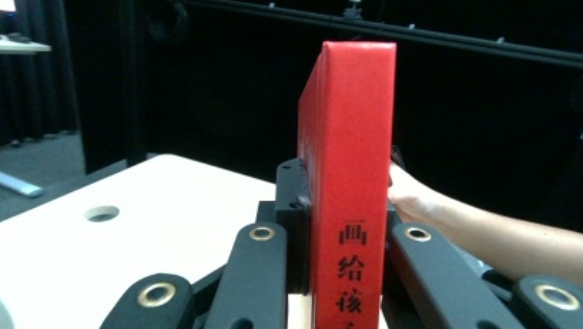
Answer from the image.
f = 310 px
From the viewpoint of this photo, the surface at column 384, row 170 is 6.1 centimeters away.
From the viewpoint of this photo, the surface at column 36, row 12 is 195.8 centimeters away.
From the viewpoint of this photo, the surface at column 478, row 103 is 119.1 centimeters away.
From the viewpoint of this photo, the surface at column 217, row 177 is 64.0 centimeters away.
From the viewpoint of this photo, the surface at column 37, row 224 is 42.6 centimeters away.
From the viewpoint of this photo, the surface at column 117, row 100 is 154.1 centimeters away.
